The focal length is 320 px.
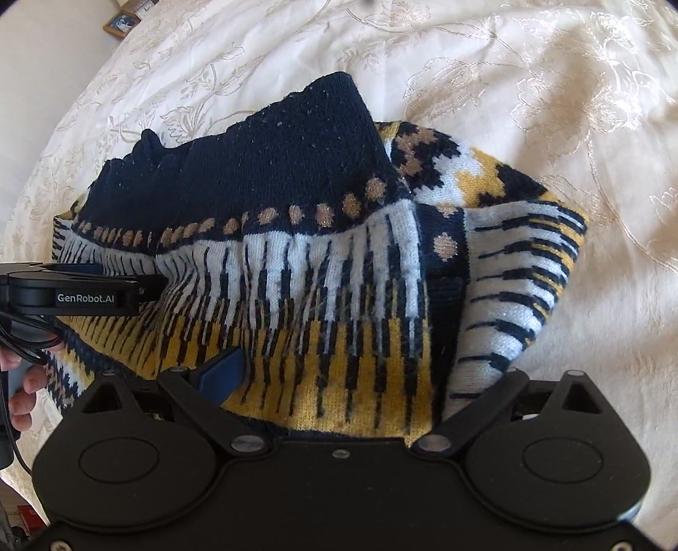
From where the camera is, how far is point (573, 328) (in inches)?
4.06

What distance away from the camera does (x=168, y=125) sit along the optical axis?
0.865 feet

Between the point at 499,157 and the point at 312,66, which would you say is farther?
the point at 312,66

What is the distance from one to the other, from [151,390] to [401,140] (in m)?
0.15

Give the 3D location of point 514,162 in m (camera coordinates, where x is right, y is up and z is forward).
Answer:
(0.085, 0.057, 0.131)

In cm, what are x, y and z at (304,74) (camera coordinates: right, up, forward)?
(-3.0, 15.6, 20.4)

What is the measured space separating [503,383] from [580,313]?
0.06m

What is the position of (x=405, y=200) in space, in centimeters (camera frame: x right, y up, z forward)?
(2.7, 3.3, 13.2)

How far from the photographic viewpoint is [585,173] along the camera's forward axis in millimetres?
116

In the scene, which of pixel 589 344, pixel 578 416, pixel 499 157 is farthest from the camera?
pixel 499 157

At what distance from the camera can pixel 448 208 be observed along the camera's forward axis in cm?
13.2

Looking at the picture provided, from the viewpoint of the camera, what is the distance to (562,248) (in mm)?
107

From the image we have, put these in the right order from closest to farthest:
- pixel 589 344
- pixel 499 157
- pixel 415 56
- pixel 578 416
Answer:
1. pixel 578 416
2. pixel 589 344
3. pixel 499 157
4. pixel 415 56

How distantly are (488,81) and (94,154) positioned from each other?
0.50 meters

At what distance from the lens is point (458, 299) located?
0.398 ft

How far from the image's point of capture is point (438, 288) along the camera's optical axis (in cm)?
12.5

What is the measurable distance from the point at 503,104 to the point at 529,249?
3.75 inches

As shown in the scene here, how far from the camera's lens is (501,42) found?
0.16 meters

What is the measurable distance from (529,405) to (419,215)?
0.09 m

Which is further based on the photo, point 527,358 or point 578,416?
point 527,358

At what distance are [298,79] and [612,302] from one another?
0.800 feet

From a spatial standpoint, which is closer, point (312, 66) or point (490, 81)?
point (490, 81)

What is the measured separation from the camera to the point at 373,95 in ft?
0.57
